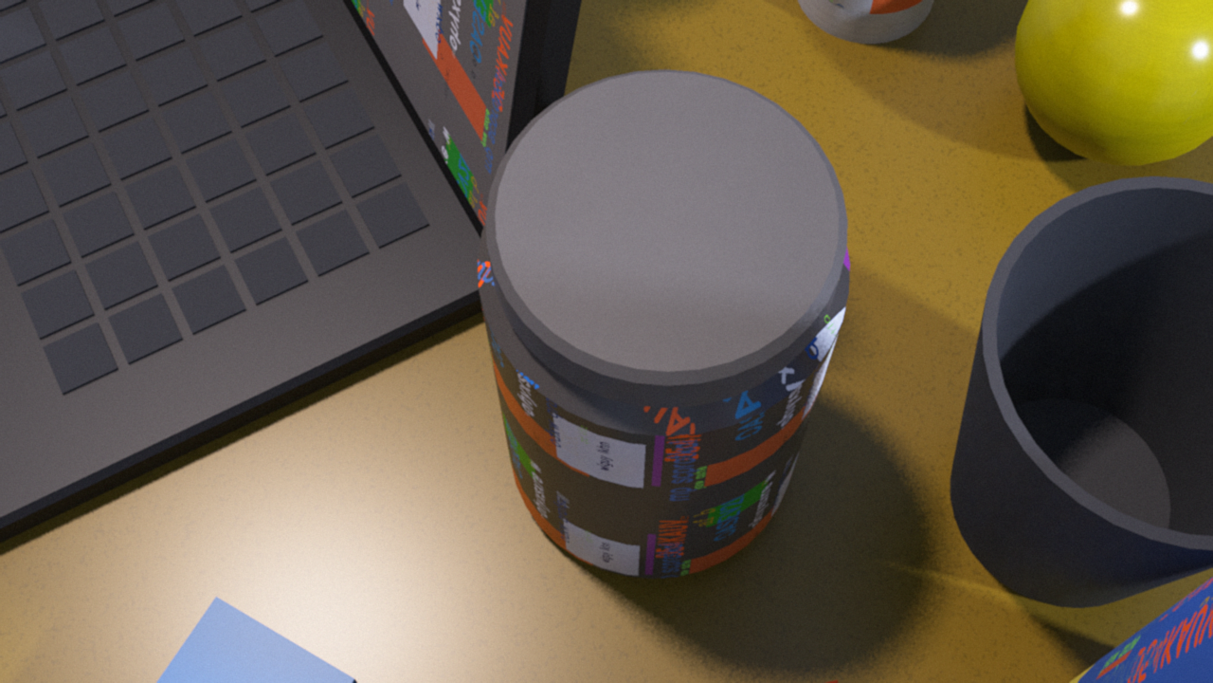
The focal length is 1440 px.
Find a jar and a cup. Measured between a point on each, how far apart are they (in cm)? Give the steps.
Jar: pixel (660, 314), depth ≈ 27.5 cm
Cup: pixel (1095, 398), depth ≈ 39.8 cm
Gap across the image ≈ 12.6 cm
Depth gap = 39.8 - 27.5 = 12.3 cm
Distance = √(gap across the image² + depth gap²) = √(12.6² + 12.3²) = 17.6 cm
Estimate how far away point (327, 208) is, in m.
0.419
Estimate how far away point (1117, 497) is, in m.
0.390
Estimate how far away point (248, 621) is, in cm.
35.2
